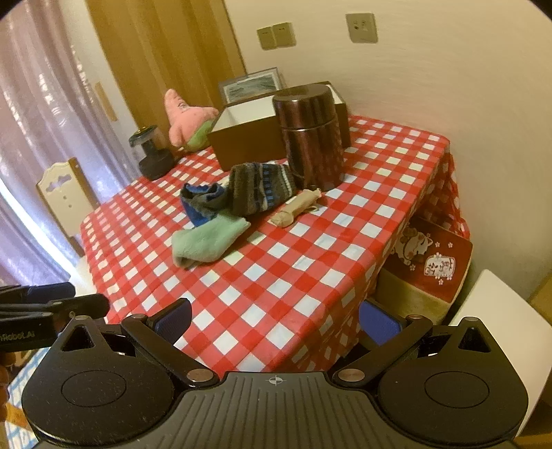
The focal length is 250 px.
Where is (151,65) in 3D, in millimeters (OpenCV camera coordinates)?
(-411, -589, 654)

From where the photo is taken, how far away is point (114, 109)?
862 millimetres

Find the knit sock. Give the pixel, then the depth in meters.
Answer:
[262, 188], 0.476 meters

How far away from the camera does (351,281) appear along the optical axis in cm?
34.3

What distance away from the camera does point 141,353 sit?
69 millimetres

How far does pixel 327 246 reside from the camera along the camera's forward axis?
39.5 cm

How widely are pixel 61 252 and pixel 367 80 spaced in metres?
1.88

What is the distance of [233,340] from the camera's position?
1.058 ft

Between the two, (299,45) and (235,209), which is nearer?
(235,209)

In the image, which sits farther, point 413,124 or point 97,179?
point 97,179

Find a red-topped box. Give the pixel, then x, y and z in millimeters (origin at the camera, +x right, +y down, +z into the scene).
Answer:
[428,269], at (388, 75, 562)

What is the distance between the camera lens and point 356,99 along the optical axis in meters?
0.68

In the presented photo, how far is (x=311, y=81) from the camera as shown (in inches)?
29.30

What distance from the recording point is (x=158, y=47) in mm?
635

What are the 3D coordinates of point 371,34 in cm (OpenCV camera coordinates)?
(25.6, -53.7, 47.9)

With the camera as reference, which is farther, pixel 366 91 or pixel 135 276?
pixel 366 91

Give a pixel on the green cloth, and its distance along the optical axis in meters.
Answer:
(207,238), 0.420 meters

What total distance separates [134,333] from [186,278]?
1.206 feet

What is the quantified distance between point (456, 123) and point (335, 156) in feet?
1.25

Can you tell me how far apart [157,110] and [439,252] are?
0.98m

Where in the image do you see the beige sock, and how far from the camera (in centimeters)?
(297, 209), 44.8 centimeters

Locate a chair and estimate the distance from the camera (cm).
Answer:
(66, 197), 94.2 cm
